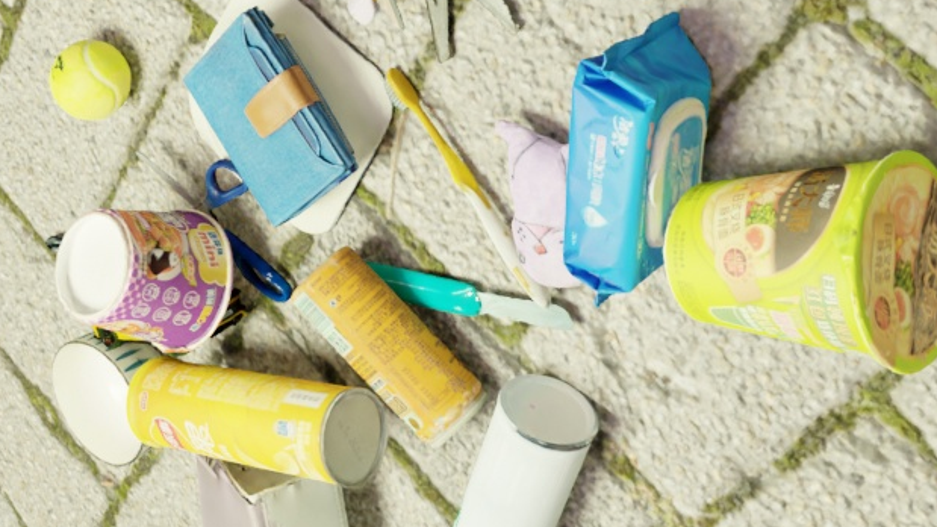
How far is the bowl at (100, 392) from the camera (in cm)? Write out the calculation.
Edge pixels: (107, 340), (107, 464)
True span: about 10.8 cm
Apparent span = 464 - 340 = 124 px
Focal length: about 1390 px
Distance = focal length * true span / apparent span = 1390 * 10.8 / 124 = 121.1 cm
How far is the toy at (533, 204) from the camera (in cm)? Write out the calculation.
Edge pixels: (528, 127), (553, 288)
True span: about 10.2 cm
Apparent span = sqrt((553 - 528)^2 + (288 - 127)^2) = 163 px
Distance = focal length * true span / apparent span = 1390 * 10.2 / 163 = 87.0 cm
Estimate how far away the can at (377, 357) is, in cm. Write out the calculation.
Edge pixels: (315, 269), (462, 423)
True span: about 14.9 cm
Apparent span = sqrt((462 - 315)^2 + (423 - 269)^2) = 213 px
Distance = focal length * true span / apparent span = 1390 * 14.9 / 213 = 97.2 cm
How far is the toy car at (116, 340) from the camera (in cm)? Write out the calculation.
Edge pixels: (107, 347), (254, 304)
True span: about 12.6 cm
Apparent span = sqrt((254 - 107)^2 + (347 - 304)^2) = 153 px
Distance = focal length * true span / apparent span = 1390 * 12.6 / 153 = 114.5 cm
